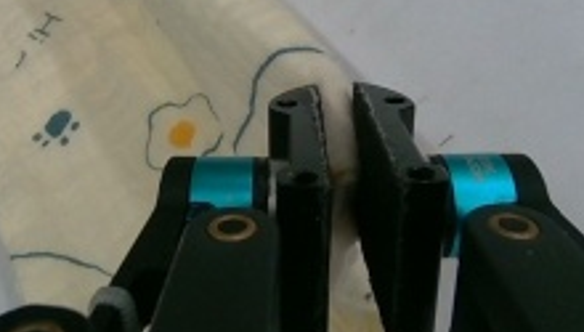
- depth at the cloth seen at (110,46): 0.20 m
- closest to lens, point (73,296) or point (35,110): point (73,296)
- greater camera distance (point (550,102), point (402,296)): point (550,102)
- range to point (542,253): 0.07 m
